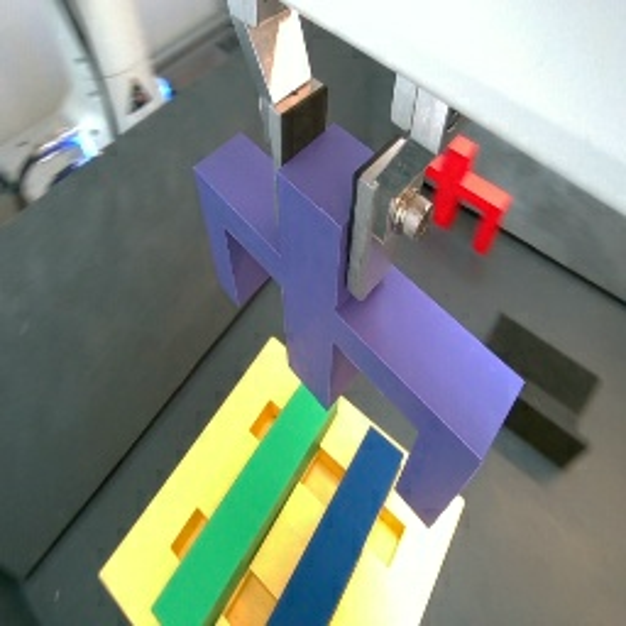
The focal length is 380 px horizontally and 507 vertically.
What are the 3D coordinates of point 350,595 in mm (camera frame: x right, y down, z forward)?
(37, 173, 313)

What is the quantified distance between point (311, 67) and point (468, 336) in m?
0.530

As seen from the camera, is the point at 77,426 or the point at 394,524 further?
the point at 77,426

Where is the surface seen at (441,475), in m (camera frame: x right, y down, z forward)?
(0.054, 0.048, 0.152)

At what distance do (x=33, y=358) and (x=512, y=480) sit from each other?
497 mm

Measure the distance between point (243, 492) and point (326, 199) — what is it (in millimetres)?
247

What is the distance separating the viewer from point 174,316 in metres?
0.448

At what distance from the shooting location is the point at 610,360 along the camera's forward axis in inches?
18.80

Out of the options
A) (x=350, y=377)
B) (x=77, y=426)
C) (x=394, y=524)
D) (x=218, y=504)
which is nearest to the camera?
(x=350, y=377)

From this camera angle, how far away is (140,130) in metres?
0.426

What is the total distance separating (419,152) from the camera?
0.112 metres

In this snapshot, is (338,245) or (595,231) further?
(595,231)

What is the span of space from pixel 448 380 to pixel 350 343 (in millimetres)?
39

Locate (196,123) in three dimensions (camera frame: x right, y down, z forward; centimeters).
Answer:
(-13.4, -17.7, 46.8)

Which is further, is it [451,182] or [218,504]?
[451,182]

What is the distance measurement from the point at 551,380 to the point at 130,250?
0.496 meters

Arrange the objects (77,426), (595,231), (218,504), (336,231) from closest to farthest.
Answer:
(336,231), (218,504), (77,426), (595,231)

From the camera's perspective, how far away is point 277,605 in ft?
0.941

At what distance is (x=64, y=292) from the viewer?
380 mm

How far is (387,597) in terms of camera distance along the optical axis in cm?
31.2

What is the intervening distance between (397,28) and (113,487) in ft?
1.431

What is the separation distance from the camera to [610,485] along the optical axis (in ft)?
1.333

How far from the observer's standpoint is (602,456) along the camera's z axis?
0.421 meters
